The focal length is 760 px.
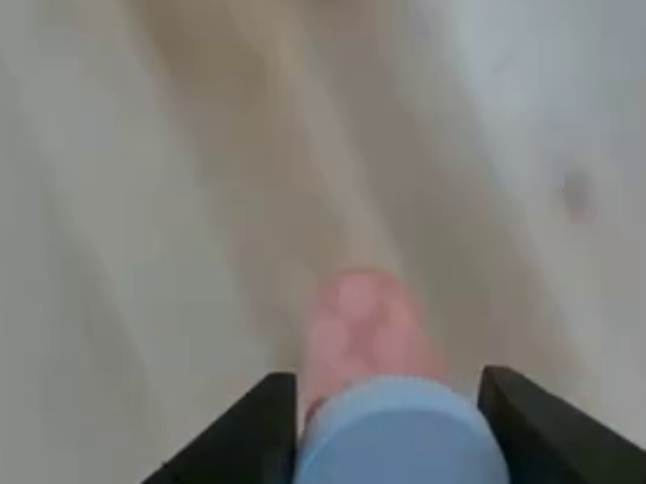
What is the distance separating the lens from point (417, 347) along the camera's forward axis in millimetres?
230

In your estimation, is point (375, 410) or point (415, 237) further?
point (415, 237)

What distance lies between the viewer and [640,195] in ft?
0.742

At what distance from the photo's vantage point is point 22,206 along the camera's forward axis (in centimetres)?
23.1

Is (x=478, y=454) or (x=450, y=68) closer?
(x=478, y=454)

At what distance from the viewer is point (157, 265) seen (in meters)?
0.232

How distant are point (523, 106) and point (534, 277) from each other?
0.051 m

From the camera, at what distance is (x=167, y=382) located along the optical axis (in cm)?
23.4

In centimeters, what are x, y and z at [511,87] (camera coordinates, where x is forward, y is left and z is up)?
(22.5, -5.5, 4.5)

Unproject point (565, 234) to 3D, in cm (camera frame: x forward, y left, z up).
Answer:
(22.8, -7.2, 0.2)

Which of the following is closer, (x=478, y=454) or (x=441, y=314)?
(x=478, y=454)

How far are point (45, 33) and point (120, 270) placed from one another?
7.4 centimetres

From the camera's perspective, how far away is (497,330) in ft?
0.755

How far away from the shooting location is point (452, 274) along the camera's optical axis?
229mm

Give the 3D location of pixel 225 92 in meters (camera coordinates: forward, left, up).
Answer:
(0.228, 0.029, 0.044)

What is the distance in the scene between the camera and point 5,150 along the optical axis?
0.230 meters

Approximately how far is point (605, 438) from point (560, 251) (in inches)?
6.03

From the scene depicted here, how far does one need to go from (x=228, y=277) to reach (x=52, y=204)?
58 mm

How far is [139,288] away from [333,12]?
10.1 cm

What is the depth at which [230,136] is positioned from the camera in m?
0.228
